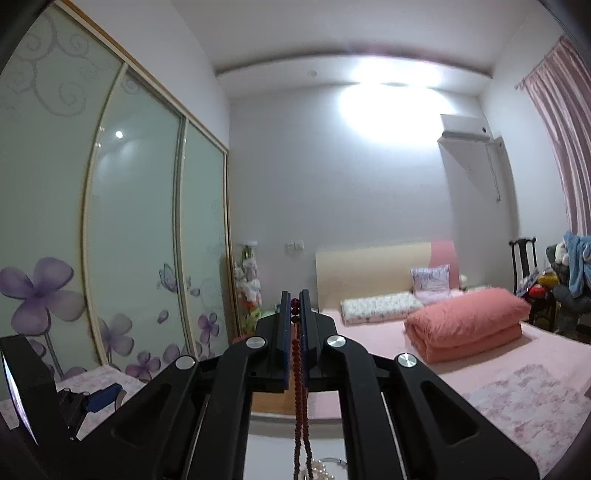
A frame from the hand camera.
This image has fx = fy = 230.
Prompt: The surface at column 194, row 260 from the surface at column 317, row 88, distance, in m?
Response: 2.35

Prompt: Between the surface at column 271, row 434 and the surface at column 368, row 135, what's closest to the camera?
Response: surface at column 271, row 434

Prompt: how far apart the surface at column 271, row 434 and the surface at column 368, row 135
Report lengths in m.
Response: 2.55

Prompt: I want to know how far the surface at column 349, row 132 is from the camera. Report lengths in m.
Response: 2.23

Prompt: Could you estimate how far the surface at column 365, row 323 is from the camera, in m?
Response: 1.59

